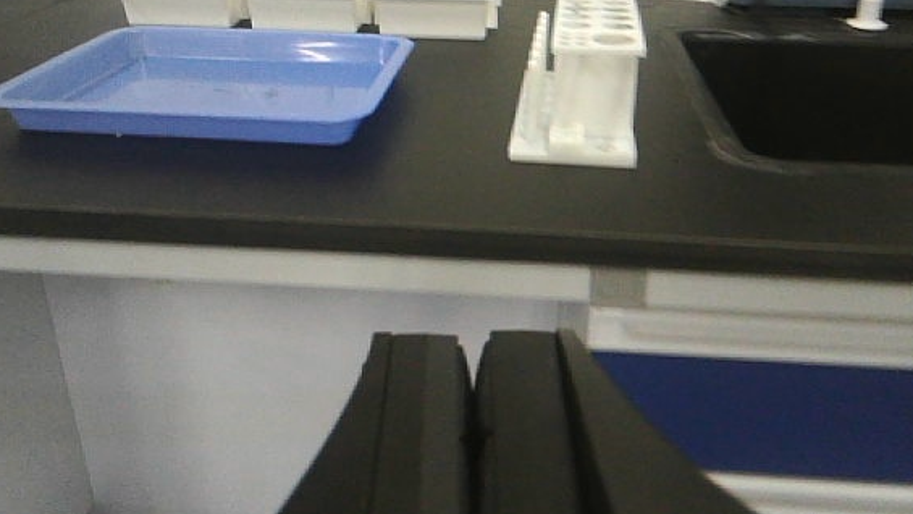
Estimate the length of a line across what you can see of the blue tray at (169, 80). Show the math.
Physical size ≈ 33.1 cm
Edges: (24, 74), (386, 91)
Apparent size = √((386 − 24)² + (91 − 74)²) = 362 px
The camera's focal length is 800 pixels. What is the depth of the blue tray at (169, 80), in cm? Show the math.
Depth = focal length × physical size / apparent size = 800 × 33.1 / 362 = 73.1 cm
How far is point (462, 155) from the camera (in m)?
0.645
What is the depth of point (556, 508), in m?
0.085
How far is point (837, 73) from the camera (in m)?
0.999
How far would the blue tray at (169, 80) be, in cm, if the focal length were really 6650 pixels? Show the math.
Depth = focal length × physical size / apparent size = 6650 × 33.1 / 362 = 608.1 cm
